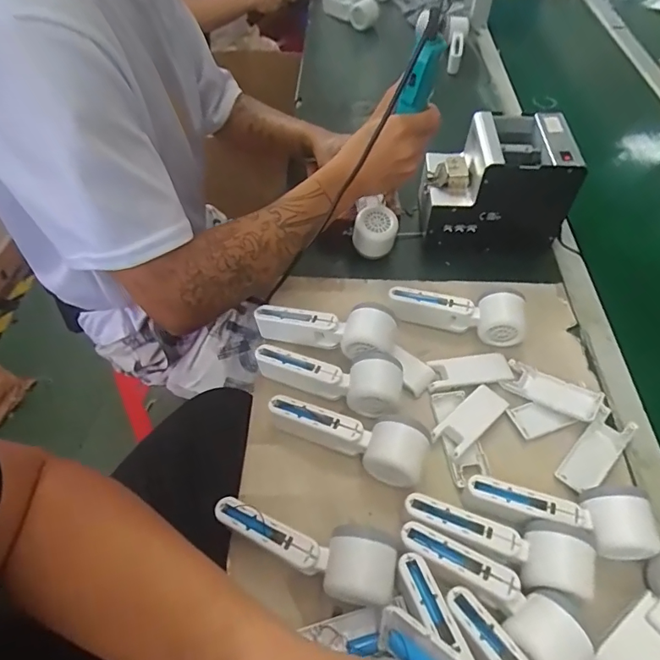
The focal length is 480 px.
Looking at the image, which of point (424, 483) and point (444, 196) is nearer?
point (424, 483)

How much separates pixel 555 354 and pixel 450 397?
0.510 ft

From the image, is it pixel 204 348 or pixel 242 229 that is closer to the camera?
pixel 242 229

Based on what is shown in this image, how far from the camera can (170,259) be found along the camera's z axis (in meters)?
0.507

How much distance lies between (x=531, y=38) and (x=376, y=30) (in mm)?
694

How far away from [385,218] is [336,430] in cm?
30.9

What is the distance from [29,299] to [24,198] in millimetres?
1193

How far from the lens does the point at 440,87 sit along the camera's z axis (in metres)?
1.094

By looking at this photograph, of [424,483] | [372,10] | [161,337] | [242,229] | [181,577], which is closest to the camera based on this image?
[181,577]

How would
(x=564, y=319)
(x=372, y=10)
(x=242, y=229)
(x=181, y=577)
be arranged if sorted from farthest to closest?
(x=372, y=10) > (x=564, y=319) > (x=242, y=229) > (x=181, y=577)

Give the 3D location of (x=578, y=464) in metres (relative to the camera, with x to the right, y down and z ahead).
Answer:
(0.258, 0.140, 0.497)

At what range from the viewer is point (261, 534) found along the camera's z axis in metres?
0.425

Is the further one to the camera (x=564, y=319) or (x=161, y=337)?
(x=161, y=337)

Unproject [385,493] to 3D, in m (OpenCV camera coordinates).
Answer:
(0.056, 0.164, 0.479)

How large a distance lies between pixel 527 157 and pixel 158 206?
0.481 metres

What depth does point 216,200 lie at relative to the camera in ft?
3.054

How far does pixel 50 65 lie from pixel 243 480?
1.431 feet

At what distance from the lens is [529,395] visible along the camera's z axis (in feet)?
1.813

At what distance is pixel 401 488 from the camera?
0.478m

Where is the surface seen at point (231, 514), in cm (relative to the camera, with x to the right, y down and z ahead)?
(-9.0, 16.7, 43.4)

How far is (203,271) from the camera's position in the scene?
0.515 meters

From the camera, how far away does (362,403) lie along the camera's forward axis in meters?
0.513

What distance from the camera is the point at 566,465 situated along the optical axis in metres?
0.498
